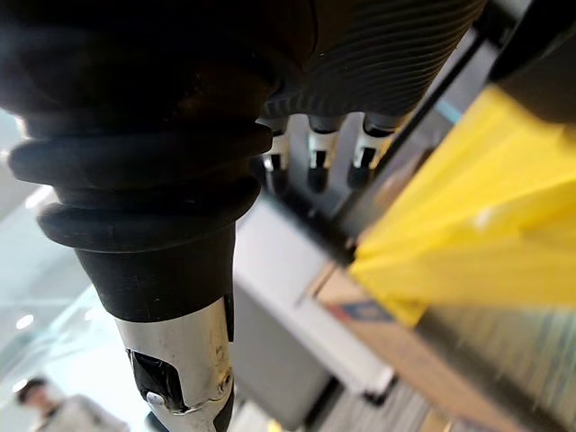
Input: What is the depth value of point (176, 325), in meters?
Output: About 0.071 meters from the camera.
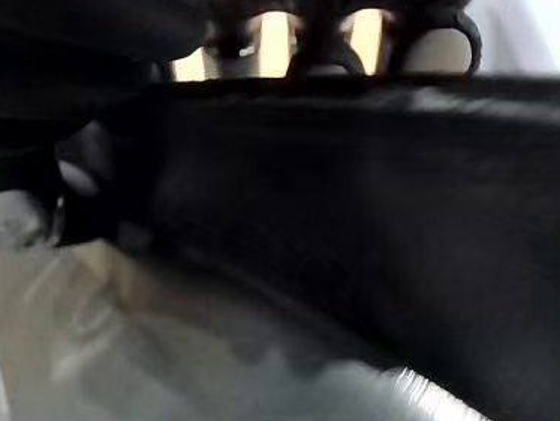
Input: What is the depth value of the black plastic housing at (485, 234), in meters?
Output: About 0.068 meters from the camera.
